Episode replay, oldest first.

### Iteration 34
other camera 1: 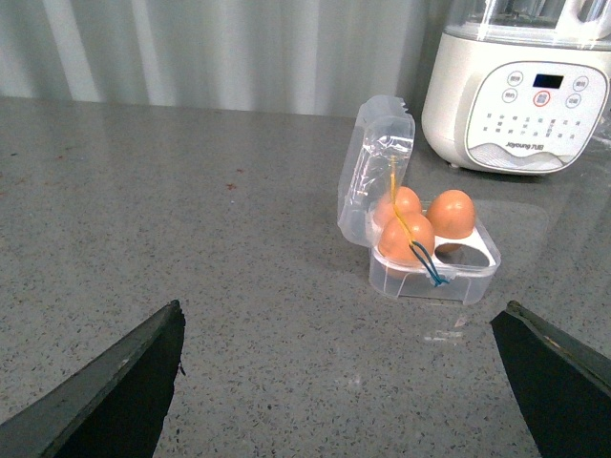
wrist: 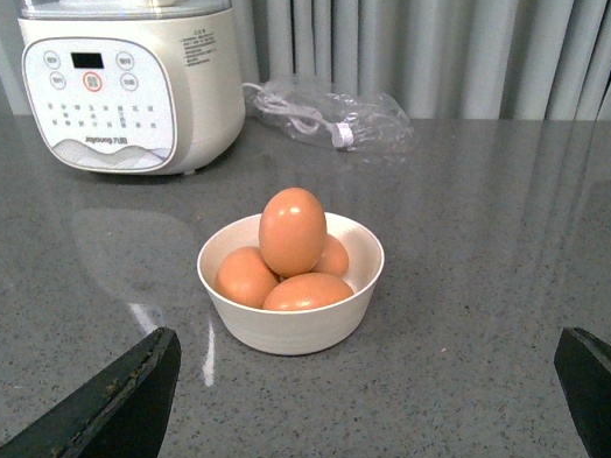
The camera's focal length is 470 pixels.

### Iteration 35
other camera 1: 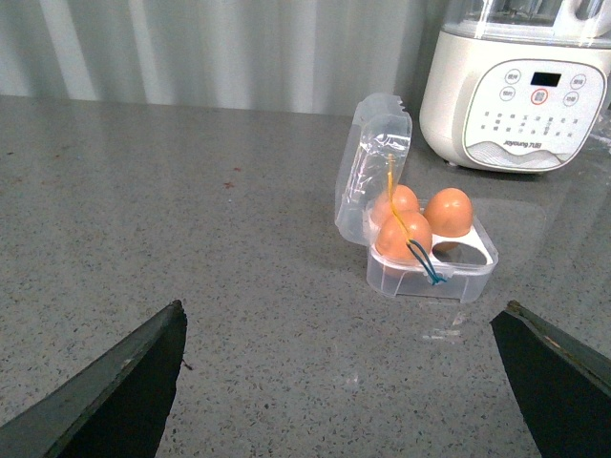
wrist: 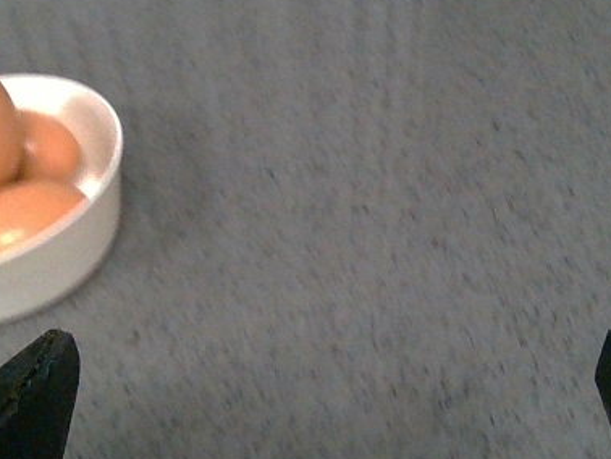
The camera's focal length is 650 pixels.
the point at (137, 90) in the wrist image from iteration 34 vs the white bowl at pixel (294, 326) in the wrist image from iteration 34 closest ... white bowl at pixel (294, 326) in the wrist image from iteration 34
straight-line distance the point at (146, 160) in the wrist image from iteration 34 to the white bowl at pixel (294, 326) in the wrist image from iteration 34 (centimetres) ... 29.6
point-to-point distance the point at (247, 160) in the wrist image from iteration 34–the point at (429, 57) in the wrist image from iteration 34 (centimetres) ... 32.5
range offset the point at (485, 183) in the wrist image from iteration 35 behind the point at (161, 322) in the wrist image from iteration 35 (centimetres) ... 5.1
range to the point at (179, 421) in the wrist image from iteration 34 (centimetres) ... 24.4
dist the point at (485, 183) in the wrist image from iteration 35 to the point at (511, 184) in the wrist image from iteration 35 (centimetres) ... 1.1
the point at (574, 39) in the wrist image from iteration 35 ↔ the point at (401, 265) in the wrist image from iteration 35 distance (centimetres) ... 20.9
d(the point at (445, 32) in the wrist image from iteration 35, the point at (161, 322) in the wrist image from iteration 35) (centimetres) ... 25.3
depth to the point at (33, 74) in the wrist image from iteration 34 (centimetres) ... 44.8
